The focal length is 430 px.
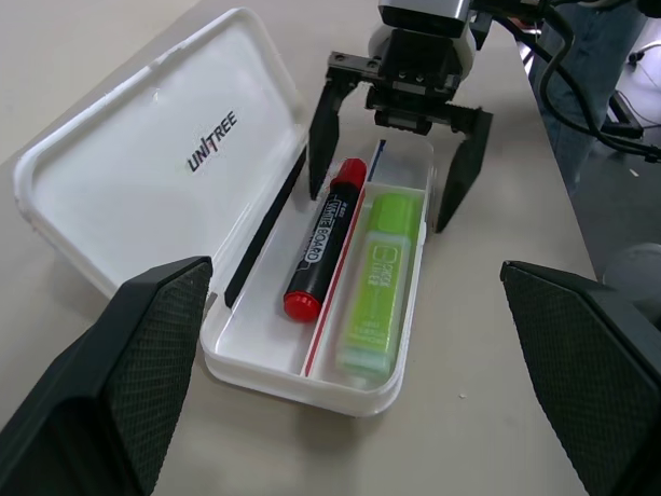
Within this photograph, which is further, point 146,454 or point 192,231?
point 192,231

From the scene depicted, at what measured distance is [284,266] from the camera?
9.03 inches

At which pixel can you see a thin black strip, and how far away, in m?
[262, 232], 0.244 m

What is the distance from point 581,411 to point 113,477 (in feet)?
0.249

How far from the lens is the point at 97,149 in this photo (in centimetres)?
16.0

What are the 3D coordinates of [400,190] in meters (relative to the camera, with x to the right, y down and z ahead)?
(0.041, -0.034, 0.249)

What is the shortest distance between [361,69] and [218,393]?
7.60 inches

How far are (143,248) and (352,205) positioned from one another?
0.395 feet

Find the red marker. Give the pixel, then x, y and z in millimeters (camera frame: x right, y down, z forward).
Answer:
(321, 243), at (-5, -3, 229)

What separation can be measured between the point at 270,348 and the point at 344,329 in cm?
3.5

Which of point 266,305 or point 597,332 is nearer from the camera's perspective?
point 597,332

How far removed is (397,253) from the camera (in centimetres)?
21.8

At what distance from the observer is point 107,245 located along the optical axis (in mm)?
158

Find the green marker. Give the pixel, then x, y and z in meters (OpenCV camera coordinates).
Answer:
[379,279], at (0.024, 0.015, 0.207)

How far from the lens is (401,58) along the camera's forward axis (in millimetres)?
231

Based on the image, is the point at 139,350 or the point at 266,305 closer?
the point at 139,350

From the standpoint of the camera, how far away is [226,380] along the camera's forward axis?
0.593 feet

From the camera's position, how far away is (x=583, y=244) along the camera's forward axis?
0.792 feet

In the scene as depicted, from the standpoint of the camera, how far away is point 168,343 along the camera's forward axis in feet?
0.250

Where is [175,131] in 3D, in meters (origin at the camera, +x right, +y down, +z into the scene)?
(-0.073, -0.055, 0.199)
